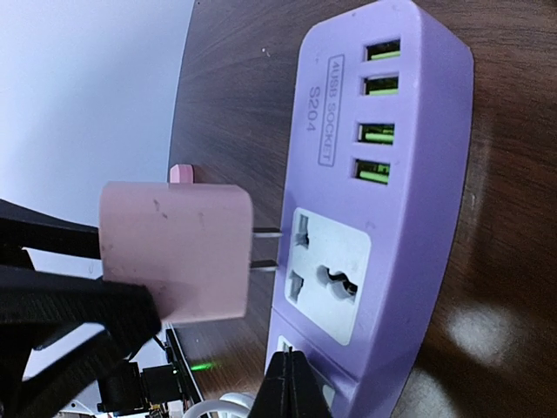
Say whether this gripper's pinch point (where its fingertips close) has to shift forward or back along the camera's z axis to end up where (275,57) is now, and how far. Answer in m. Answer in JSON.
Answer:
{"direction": "forward", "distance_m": 0.072}

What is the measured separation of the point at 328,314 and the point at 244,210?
0.039 meters

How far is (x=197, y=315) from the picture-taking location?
81 millimetres

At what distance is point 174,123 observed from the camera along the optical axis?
0.402 meters

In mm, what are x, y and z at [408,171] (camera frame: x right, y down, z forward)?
(28, -8, 61)

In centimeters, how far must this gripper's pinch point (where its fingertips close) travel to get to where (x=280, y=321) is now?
1.8

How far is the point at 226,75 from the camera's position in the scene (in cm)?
23.0

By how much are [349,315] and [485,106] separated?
0.071m

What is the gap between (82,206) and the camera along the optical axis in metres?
0.420

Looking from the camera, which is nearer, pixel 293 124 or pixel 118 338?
pixel 118 338

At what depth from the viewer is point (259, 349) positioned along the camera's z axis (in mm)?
186

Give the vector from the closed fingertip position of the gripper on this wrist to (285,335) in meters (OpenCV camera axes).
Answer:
(-0.001, -0.007, 0.010)

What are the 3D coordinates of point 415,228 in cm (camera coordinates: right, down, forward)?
(3.2, 0.5, 6.6)

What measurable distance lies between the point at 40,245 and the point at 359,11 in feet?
0.425

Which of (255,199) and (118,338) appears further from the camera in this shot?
(255,199)

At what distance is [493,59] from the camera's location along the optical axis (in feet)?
0.208

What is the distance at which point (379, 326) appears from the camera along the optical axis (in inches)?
2.69

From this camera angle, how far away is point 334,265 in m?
0.081

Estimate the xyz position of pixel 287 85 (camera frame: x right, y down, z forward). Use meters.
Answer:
(0.003, -0.066, 0.153)

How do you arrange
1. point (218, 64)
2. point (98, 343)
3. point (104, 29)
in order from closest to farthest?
point (98, 343) → point (218, 64) → point (104, 29)

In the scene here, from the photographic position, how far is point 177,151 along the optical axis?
37.9 cm

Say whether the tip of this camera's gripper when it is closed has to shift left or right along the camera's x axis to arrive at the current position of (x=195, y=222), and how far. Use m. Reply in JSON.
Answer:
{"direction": "left", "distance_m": 0.025}

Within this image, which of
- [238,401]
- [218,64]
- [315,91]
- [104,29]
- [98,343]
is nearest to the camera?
[98,343]

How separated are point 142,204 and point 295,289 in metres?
0.057

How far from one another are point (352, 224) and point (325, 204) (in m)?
0.012

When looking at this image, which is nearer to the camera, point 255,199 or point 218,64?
point 255,199

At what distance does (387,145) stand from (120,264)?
0.074 metres
